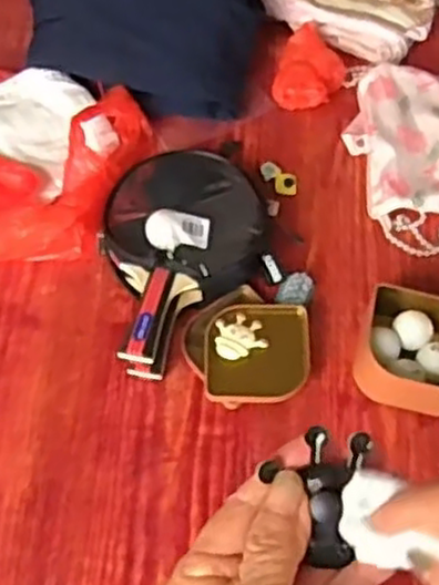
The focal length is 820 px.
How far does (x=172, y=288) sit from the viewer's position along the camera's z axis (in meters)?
0.800

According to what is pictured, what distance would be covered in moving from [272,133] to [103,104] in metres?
0.195

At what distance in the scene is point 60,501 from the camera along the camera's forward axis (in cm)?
73.1

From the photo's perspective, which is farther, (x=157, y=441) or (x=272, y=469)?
(x=157, y=441)

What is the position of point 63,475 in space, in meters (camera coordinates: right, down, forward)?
(-0.142, 0.167, 0.742)

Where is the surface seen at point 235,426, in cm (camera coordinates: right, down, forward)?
(1.5, 12.8, 78.1)

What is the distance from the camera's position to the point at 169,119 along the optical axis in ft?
3.085

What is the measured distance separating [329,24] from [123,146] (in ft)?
0.995

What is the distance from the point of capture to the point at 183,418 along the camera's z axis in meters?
0.782

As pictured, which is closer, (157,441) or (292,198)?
(157,441)

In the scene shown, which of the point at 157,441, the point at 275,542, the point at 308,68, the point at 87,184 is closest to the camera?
the point at 275,542

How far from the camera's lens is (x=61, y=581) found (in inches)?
27.86

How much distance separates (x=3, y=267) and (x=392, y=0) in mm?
544

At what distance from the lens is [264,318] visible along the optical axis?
2.663ft

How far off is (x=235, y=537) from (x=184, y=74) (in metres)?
0.710

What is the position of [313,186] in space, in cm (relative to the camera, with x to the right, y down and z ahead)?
(10.5, -11.8, 92.2)

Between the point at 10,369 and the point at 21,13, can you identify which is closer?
the point at 10,369

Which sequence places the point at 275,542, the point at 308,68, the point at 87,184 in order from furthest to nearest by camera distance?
1. the point at 308,68
2. the point at 87,184
3. the point at 275,542

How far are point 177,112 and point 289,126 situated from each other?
0.432ft

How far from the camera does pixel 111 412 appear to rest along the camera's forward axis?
30.64 inches

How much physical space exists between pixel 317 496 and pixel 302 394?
472 millimetres

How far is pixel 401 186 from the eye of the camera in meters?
0.882

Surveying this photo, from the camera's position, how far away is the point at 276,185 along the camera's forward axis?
913 mm
